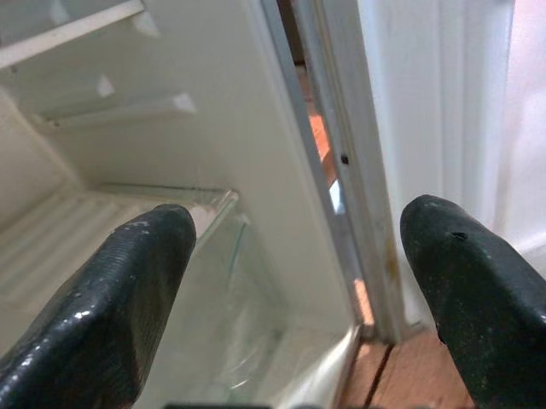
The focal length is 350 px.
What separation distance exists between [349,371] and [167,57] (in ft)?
1.32

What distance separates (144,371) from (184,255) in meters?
0.03

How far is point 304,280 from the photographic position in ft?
1.29

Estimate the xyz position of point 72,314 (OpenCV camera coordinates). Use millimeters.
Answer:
(-32, 18, 55)

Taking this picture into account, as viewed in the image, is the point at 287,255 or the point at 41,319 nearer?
the point at 41,319

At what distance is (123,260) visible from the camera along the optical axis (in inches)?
2.53

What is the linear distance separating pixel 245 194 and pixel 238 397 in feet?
0.75

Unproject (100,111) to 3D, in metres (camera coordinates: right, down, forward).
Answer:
(-0.167, -0.088, 0.334)

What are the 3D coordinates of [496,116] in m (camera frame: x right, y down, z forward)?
(0.166, -0.065, 0.259)

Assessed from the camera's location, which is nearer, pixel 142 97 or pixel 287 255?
pixel 142 97

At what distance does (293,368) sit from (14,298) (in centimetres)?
29.0

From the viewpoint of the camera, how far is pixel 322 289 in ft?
1.29

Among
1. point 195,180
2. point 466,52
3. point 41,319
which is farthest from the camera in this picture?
point 195,180

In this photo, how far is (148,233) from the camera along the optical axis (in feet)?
0.24

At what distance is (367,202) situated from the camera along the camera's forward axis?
0.29 meters

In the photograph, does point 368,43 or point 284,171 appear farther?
point 284,171

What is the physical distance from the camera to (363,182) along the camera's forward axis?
278 mm

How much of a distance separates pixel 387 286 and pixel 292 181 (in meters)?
0.16

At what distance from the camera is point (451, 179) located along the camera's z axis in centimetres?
29.4

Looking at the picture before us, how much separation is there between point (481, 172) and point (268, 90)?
19.8 cm

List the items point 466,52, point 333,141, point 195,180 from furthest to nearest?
1. point 195,180
2. point 333,141
3. point 466,52

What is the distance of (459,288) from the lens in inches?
2.83

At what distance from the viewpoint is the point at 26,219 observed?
0.43 metres
